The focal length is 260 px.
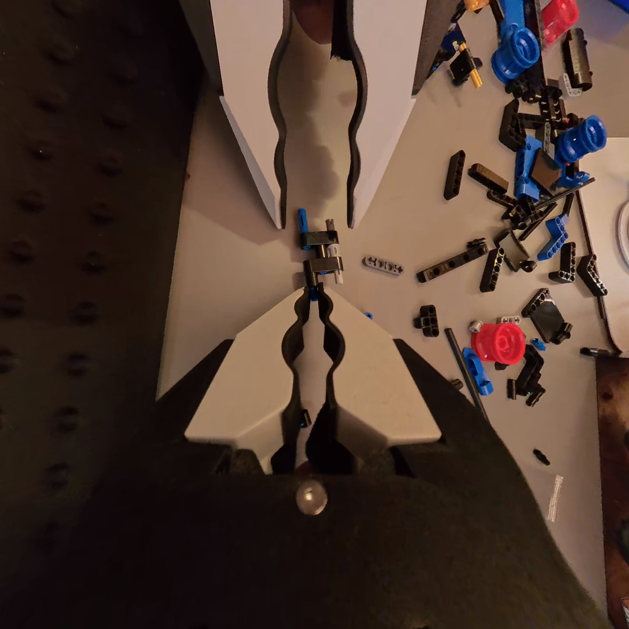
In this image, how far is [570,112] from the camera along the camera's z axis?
0.261 meters

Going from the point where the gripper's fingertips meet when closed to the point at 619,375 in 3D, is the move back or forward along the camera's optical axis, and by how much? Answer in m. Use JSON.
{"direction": "forward", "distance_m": 0.089}

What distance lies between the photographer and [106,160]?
116 millimetres

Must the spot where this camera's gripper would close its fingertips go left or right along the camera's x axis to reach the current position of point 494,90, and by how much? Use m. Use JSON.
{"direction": "right", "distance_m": 0.159}

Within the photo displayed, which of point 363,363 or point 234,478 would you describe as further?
point 363,363

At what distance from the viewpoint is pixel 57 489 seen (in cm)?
10.4

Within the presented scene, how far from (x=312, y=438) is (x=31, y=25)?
233 millimetres

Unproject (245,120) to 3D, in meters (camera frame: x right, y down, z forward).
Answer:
(-0.029, -0.082, 0.111)

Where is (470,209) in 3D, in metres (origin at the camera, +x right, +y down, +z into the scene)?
(0.128, -0.086, 0.217)

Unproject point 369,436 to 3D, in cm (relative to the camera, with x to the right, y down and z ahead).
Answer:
(1.4, 3.0, 6.6)

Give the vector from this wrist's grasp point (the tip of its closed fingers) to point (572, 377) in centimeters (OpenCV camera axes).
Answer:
(24.1, 7.3, 9.4)

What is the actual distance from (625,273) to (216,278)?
1.342ft

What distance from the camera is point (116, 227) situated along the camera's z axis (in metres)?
0.116

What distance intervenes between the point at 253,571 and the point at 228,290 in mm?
127

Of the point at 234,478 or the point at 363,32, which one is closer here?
the point at 234,478

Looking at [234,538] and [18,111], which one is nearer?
[234,538]

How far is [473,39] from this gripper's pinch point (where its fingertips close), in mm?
274

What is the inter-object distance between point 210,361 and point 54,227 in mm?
93

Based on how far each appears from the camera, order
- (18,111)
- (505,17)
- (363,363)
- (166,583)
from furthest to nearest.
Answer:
(505,17) > (18,111) > (363,363) > (166,583)

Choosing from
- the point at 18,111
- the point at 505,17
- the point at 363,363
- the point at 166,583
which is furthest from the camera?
the point at 505,17

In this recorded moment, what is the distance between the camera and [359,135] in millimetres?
115

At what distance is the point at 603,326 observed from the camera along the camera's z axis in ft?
0.882

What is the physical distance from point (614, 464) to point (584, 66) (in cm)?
38.9

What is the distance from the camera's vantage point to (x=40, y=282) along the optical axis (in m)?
0.106

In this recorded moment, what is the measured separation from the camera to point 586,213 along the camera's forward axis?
0.866ft

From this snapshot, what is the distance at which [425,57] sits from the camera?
0.321ft

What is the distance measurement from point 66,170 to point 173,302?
6.8cm
